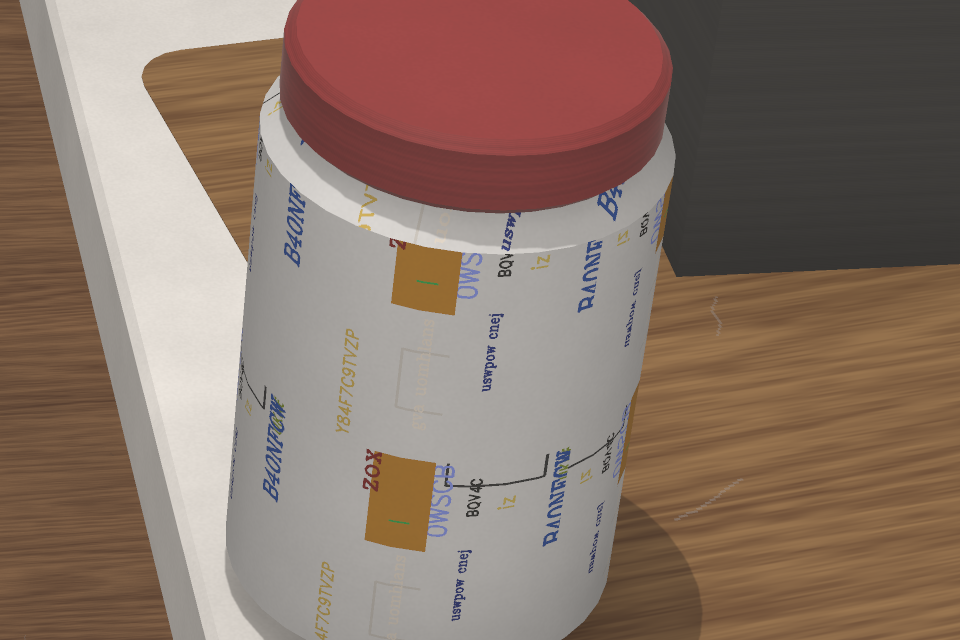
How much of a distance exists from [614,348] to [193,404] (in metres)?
0.126

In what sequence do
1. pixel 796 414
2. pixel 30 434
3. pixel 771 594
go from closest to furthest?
1. pixel 771 594
2. pixel 796 414
3. pixel 30 434

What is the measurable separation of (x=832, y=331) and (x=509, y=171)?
0.190 m

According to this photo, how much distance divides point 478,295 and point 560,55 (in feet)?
0.150

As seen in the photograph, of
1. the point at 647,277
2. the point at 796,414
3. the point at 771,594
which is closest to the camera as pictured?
the point at 647,277

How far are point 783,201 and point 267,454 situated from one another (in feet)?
0.566

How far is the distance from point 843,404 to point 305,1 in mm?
180

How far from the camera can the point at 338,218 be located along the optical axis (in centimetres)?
60.8

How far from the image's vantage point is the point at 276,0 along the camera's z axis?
0.860 meters

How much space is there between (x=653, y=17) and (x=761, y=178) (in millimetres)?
47

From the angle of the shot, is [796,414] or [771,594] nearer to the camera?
[771,594]

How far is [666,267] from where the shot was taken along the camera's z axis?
0.784m

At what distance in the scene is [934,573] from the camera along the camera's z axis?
2.319ft

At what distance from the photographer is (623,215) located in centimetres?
61.5

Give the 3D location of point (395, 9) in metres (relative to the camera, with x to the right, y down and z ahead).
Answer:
(-0.015, -0.055, 0.627)

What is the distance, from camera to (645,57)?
0.623 meters

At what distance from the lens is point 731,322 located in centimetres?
77.0

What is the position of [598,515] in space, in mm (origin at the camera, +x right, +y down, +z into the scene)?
(22, 36, 658)

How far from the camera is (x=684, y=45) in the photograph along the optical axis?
768 mm

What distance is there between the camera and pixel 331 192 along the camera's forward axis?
61.0 centimetres

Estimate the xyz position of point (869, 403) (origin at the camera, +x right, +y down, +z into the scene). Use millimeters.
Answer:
(82, 18, 751)

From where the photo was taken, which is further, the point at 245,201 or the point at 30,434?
the point at 30,434
